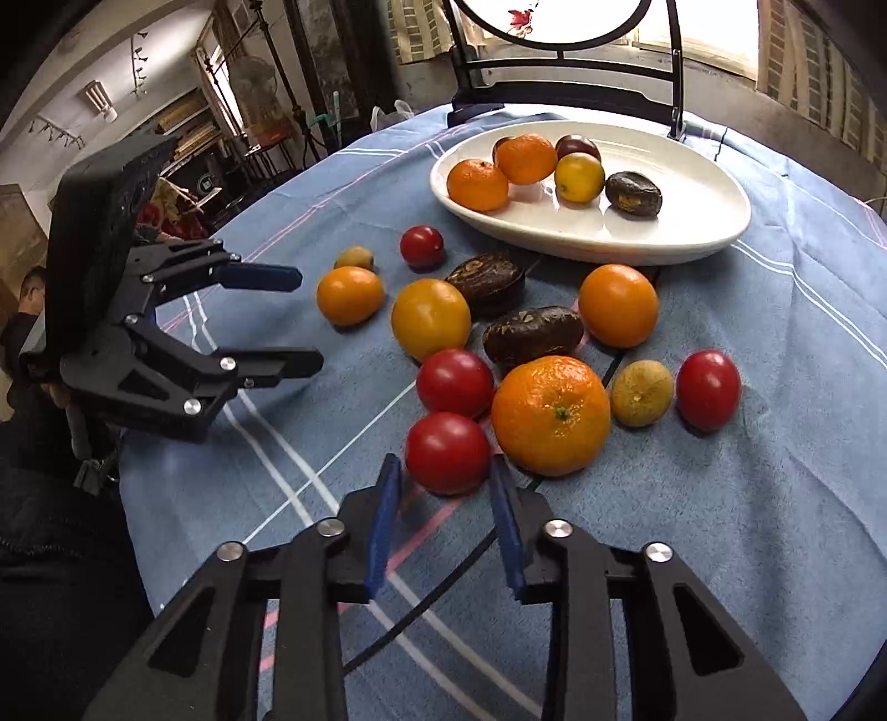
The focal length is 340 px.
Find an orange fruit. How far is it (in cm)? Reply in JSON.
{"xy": [549, 414], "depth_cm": 10.4}
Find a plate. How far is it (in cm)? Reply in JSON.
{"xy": [707, 208], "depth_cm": 18.4}
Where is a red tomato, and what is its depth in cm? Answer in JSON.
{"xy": [709, 384], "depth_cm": 10.2}
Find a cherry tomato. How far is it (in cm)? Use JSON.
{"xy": [454, 381], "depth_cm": 12.7}
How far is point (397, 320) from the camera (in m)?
0.153
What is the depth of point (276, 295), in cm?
23.6
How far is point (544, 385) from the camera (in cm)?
10.8
